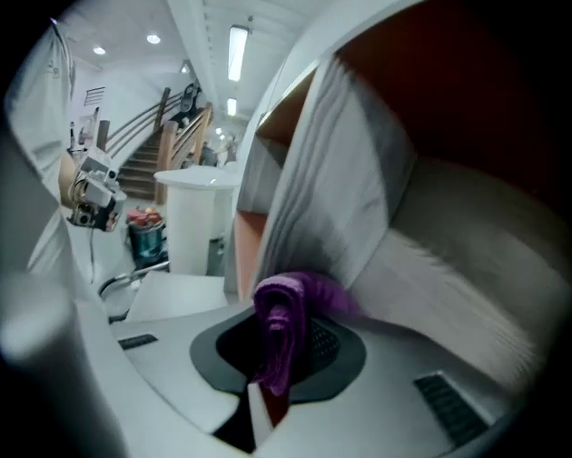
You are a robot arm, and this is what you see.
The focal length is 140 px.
**Question:** Can you see a vertical divider? Yes or no?
**Answer:** Yes

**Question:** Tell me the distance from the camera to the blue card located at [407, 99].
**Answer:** I can't see the blue card here.

